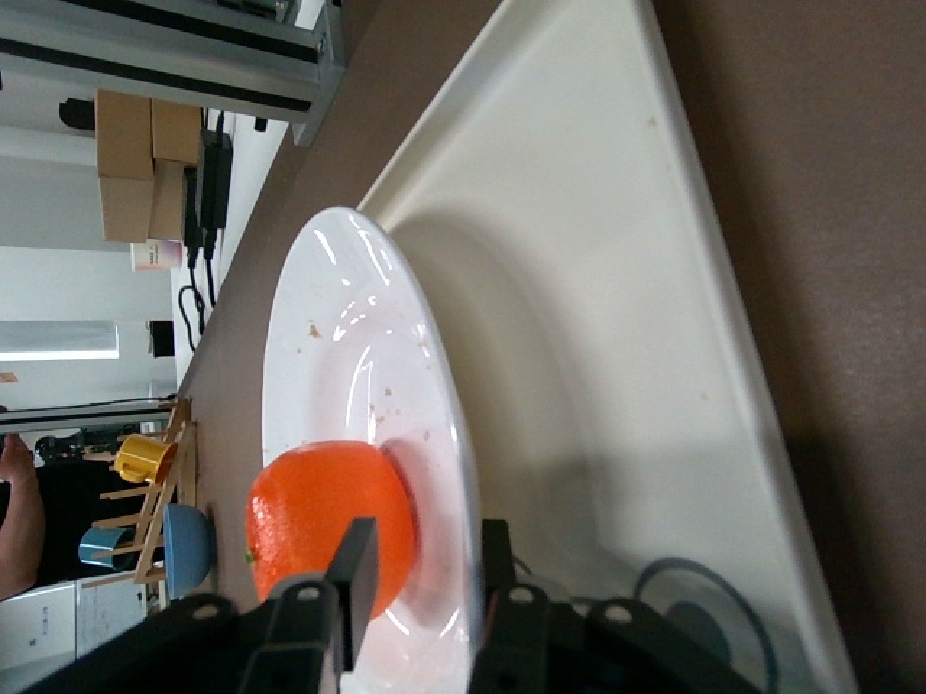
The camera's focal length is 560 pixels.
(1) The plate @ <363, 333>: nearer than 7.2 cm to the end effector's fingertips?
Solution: no
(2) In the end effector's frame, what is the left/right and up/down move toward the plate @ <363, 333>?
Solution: 3.6 cm left; 5.6 cm up
